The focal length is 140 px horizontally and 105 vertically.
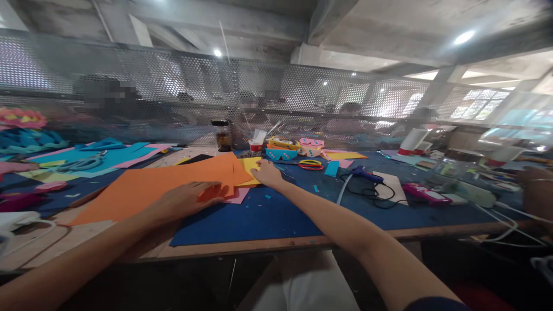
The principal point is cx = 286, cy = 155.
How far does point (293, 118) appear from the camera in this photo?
1515 millimetres

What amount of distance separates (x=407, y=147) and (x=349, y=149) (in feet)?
1.013

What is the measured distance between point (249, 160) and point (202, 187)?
25.1cm

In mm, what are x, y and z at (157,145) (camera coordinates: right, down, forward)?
(-582, -62, 610)

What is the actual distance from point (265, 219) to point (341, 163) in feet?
1.524

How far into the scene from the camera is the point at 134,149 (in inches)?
22.76

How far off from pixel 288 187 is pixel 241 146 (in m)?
0.511

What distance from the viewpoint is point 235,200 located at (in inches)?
13.45

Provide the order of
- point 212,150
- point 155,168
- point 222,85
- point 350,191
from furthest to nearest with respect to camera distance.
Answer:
point 212,150 → point 222,85 → point 155,168 → point 350,191

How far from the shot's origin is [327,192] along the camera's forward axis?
40.5 cm

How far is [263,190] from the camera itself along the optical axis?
0.391m

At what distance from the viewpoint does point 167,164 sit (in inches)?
20.37

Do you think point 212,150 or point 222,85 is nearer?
point 222,85

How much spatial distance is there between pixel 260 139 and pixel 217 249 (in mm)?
519

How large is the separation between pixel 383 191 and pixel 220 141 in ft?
2.279

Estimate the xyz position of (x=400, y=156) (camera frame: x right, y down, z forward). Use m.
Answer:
(0.656, 0.006, 0.780)

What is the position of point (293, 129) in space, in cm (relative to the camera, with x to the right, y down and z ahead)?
(5.7, -32.8, 126.1)

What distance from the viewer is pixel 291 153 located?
0.612 meters

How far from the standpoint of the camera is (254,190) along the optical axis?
0.387 metres

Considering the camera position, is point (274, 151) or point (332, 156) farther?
point (332, 156)

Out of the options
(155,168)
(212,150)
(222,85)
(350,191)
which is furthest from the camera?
(212,150)

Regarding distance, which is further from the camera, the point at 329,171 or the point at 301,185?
the point at 329,171

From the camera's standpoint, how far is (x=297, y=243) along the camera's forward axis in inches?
10.04
